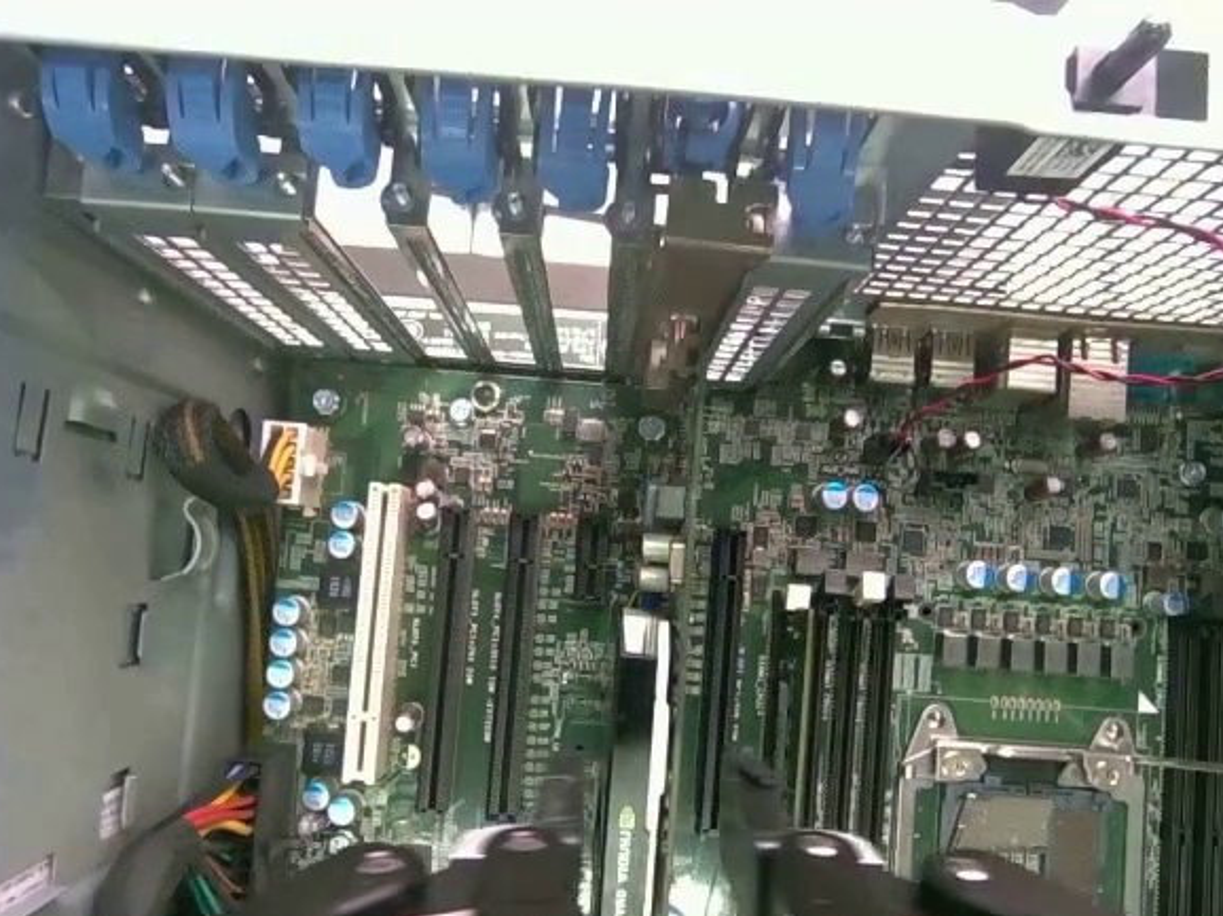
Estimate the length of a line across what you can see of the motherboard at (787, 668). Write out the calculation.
Physical span ≈ 27.4 cm
Edge pixels: (264, 700), (1168, 645)
Span in the image = √((1168 - 264)² + (700 - 645)²) = 906 px
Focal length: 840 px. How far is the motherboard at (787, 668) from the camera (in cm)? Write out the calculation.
Depth = focal length × physical span / span in the image = 840 × 27.4 / 906 = 25.4 cm
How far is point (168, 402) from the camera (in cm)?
19.7
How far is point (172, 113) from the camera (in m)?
0.13
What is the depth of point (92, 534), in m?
0.17
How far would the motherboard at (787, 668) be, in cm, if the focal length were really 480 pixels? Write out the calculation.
Depth = focal length × physical span / span in the image = 480 × 27.4 / 906 = 14.5 cm
